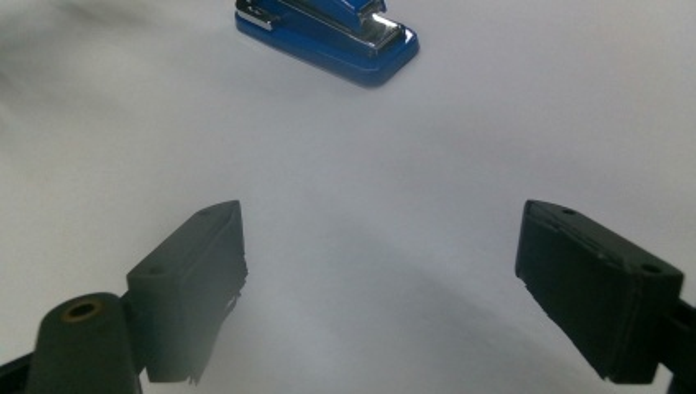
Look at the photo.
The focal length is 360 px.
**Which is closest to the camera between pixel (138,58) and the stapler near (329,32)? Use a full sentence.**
Between the stapler near (329,32) and pixel (138,58), the nearer to the camera turns out to be the stapler near (329,32).

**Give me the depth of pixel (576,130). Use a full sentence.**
The photo places pixel (576,130) at a depth of 17.2 centimetres.

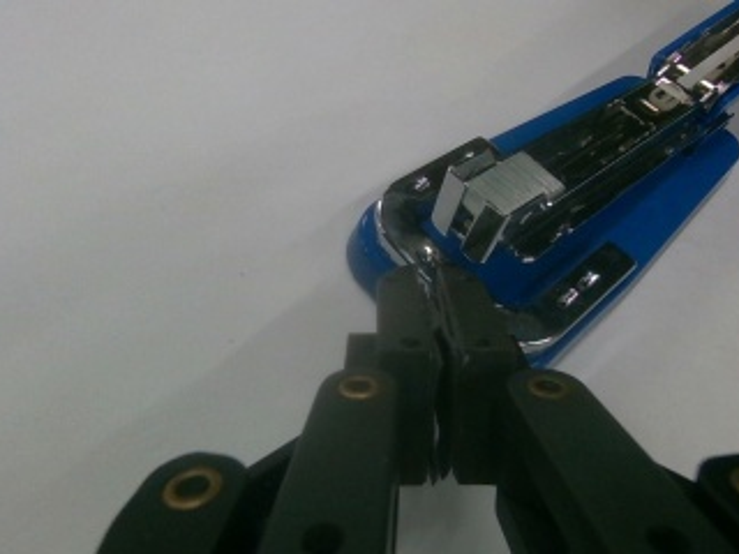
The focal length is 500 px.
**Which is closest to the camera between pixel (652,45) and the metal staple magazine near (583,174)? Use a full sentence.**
Between the metal staple magazine near (583,174) and pixel (652,45), the nearer to the camera turns out to be the metal staple magazine near (583,174).

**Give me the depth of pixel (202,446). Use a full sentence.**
The photo places pixel (202,446) at a depth of 10.1 centimetres.

